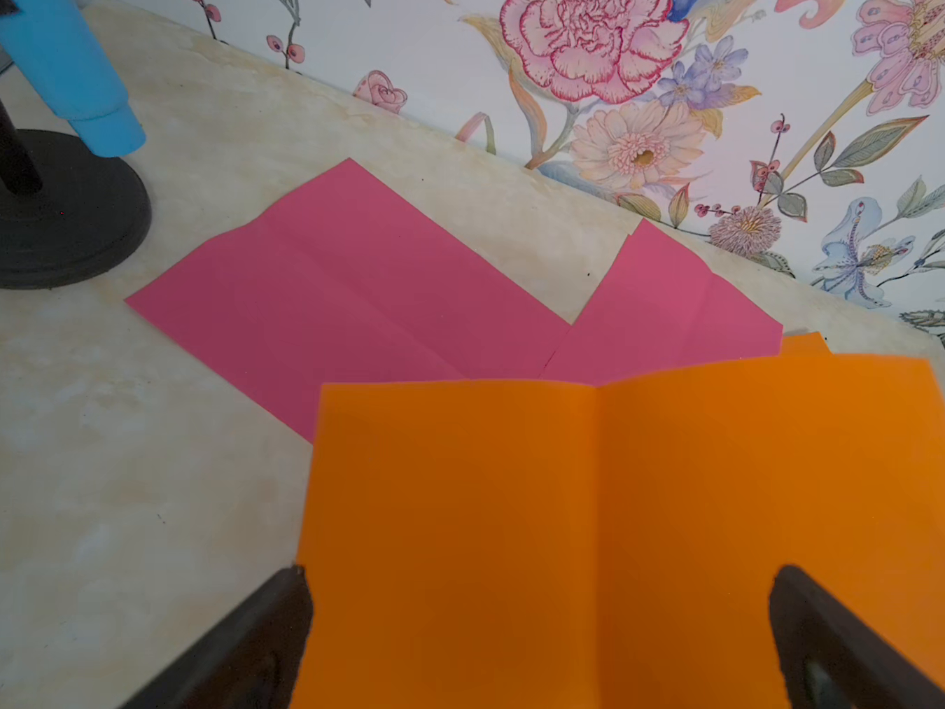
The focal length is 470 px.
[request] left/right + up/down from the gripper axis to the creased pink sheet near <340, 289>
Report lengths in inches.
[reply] Left 6.1 in / down 1.9 in.
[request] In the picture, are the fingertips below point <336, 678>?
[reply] No.
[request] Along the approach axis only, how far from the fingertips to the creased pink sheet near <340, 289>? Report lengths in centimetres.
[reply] 27.3 cm.
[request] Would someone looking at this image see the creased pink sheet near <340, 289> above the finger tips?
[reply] Yes.
